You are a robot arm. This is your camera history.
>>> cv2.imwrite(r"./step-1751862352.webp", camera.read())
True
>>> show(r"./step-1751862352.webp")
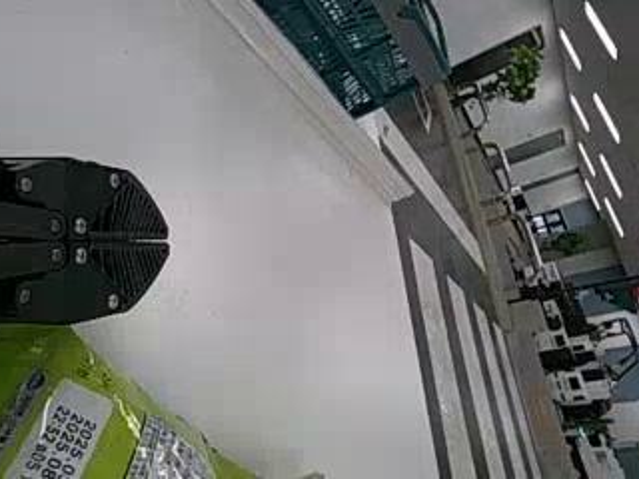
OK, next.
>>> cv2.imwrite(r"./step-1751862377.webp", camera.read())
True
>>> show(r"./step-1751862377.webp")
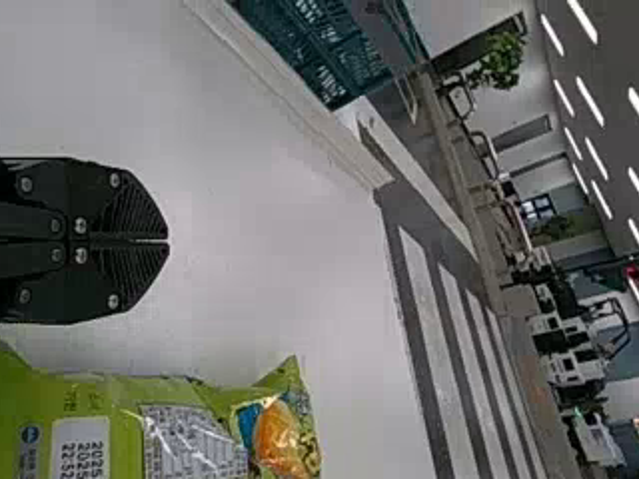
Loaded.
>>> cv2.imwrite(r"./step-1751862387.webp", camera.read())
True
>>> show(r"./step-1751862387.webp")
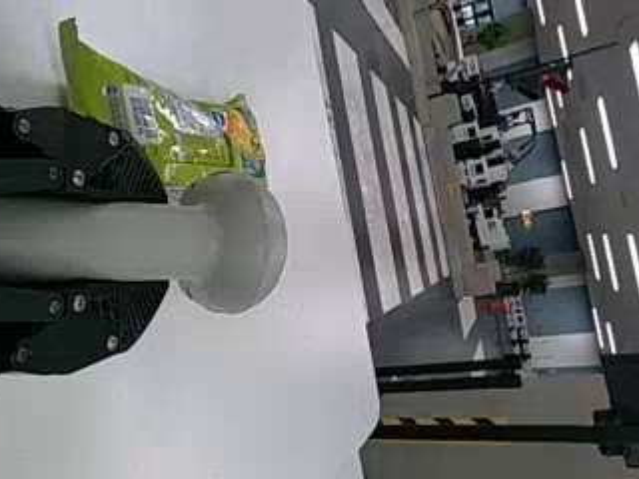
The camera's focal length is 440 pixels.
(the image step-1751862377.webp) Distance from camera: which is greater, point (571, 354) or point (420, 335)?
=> point (571, 354)
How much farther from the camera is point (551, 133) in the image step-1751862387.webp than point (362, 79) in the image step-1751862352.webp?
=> 12.44 metres
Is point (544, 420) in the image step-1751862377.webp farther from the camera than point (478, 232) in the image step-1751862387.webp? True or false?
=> false
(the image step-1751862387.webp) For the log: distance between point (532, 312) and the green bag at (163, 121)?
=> 15.25 metres
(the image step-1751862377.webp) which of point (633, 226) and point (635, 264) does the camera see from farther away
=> point (633, 226)
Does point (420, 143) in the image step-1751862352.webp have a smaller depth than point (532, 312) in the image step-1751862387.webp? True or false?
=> true
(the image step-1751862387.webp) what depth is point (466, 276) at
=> 6.58 metres
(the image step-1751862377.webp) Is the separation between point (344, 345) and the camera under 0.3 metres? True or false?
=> false
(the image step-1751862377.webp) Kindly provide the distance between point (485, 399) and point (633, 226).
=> 7.65 metres
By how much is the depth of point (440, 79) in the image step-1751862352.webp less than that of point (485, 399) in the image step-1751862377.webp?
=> 3.49 metres
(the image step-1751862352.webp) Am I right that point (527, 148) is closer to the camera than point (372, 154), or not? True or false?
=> false
